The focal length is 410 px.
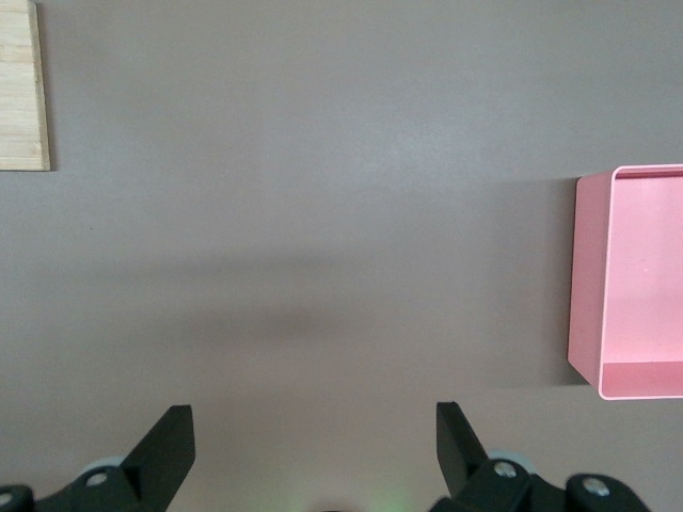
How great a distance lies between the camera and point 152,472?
0.118 meters

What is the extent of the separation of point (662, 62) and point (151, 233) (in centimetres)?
80.3

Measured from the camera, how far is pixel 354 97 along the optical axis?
0.608m

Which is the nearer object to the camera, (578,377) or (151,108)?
(151,108)

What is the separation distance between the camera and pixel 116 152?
0.622 metres

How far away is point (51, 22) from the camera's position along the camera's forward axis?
1.953 feet

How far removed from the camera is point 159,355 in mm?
670

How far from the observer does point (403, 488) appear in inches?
27.63

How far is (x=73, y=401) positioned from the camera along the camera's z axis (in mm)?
682

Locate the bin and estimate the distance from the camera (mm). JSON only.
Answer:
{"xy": [589, 277], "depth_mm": 587}

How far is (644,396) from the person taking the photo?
0.574 m

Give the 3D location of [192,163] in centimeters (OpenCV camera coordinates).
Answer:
(-22.9, -14.3, 62.4)

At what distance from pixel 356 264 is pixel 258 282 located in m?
0.157

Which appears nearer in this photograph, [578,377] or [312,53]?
[312,53]

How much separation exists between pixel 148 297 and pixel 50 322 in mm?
169

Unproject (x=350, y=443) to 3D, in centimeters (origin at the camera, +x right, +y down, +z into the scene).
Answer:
(1.1, 31.1, 69.0)

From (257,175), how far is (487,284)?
1.290 feet
